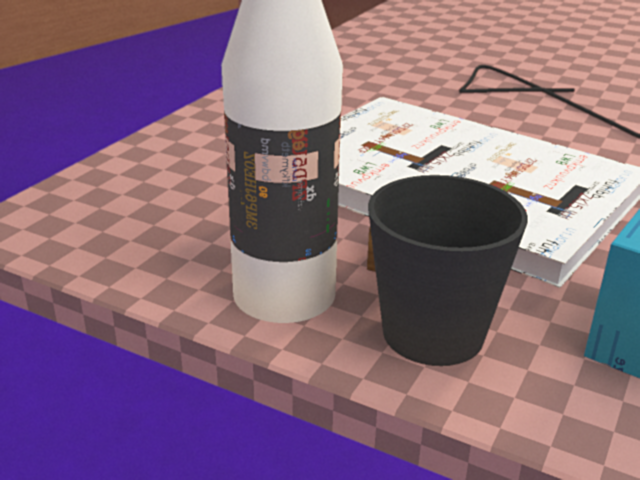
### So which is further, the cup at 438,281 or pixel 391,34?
Pixel 391,34

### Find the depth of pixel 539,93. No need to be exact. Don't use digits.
Seventy-six centimetres

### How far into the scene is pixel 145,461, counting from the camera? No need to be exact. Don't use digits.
One hundred fifty-five centimetres

